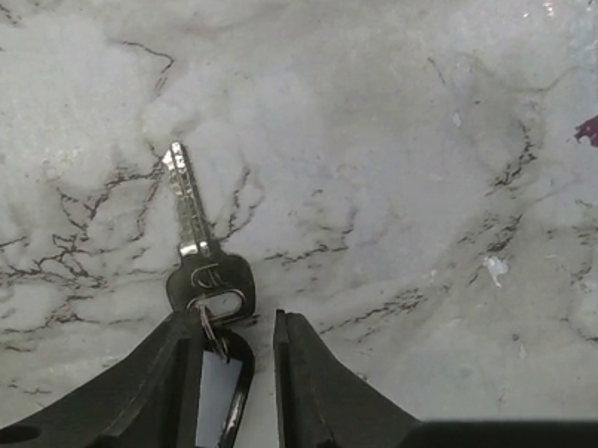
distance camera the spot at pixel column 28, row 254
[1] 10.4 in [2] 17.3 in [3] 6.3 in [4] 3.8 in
3

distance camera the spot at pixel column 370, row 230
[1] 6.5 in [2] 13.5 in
1

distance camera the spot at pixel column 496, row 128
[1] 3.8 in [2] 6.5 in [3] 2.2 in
2

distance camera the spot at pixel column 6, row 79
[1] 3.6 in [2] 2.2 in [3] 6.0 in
3

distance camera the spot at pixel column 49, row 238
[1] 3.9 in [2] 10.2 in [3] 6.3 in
3

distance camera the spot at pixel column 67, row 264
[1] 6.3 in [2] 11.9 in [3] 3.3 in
1

